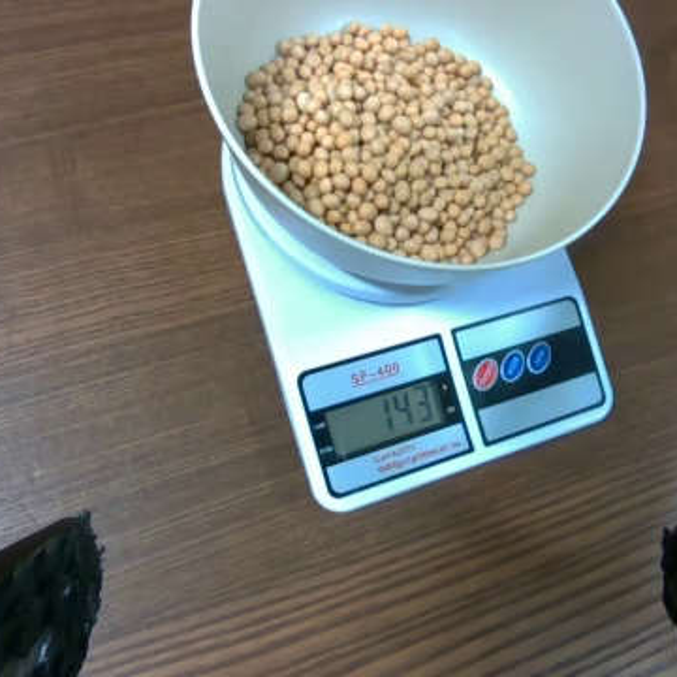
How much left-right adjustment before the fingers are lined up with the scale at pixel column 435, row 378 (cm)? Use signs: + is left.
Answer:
-1.8
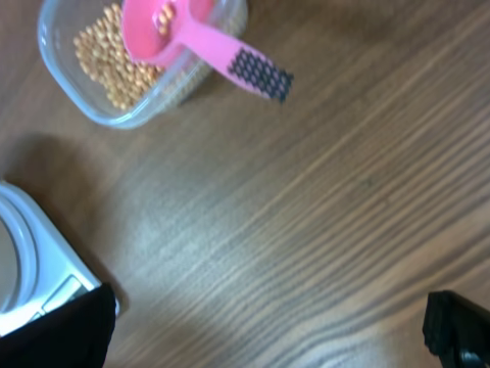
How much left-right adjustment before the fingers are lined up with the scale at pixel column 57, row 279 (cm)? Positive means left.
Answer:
22.8
